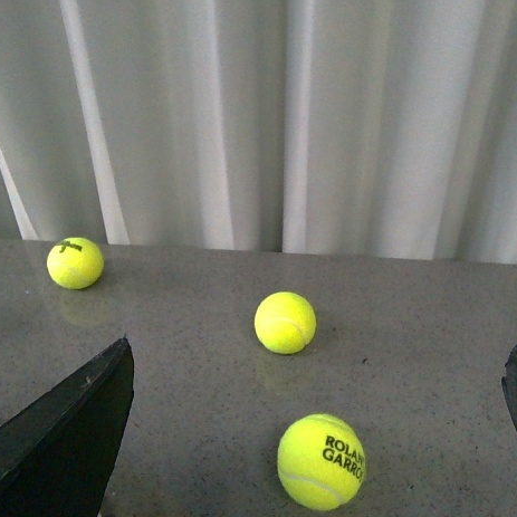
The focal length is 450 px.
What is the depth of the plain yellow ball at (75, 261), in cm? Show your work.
Real size ≈ 6.6 cm
Edges: (75, 238), (75, 288)
Apparent size = 288 − 238 = 50 px
Depth = focal length × real size ÷ apparent size = 450 × 6.6 ÷ 50 = 59.4 cm
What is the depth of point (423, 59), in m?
0.539
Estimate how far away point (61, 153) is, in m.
0.671
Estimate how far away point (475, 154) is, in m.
0.621
